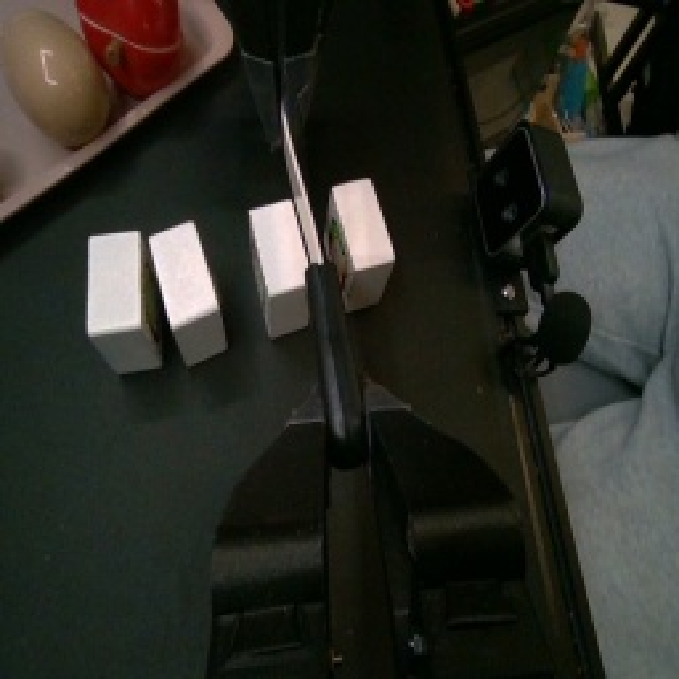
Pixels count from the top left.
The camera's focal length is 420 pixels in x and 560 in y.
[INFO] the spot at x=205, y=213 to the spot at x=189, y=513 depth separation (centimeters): 5
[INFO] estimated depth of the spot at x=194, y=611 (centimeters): 19
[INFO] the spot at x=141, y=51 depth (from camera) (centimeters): 24
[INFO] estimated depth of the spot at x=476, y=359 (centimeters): 25
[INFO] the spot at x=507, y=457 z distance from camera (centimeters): 24
